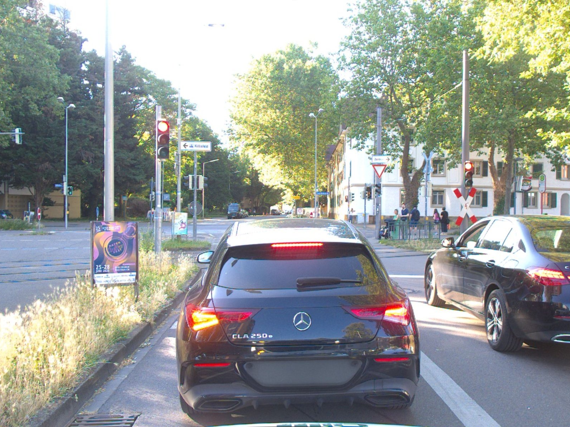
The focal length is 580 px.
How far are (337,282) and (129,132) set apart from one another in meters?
60.8

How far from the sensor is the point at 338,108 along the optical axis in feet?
147

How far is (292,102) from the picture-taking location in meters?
63.7

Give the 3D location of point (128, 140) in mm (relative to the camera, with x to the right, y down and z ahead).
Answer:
(-17061, -7618, 62857)

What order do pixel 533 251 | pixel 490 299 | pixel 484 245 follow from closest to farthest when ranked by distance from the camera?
pixel 533 251 < pixel 490 299 < pixel 484 245

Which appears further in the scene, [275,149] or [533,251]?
[275,149]

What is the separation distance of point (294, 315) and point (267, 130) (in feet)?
201

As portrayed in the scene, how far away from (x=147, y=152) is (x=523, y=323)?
213 feet

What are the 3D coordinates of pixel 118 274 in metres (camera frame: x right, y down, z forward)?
(-2.38, 0.83, 8.25)

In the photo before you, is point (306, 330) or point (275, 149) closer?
point (306, 330)

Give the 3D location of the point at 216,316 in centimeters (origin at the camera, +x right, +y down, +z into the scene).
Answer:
(-44, 63, 368)

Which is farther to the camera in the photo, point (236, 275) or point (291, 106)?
point (291, 106)

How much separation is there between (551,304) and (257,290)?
3145 millimetres

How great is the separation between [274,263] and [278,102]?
199 feet

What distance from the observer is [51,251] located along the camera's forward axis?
67.0 feet

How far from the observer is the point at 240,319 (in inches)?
143

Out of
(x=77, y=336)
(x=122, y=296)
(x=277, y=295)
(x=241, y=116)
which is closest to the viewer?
(x=277, y=295)

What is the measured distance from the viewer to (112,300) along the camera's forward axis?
7269 millimetres

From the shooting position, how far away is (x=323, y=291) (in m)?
3.69

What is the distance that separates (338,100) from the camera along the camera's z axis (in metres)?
44.3

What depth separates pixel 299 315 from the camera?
3.53m

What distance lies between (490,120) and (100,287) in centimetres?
2839

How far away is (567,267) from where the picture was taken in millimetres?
5480
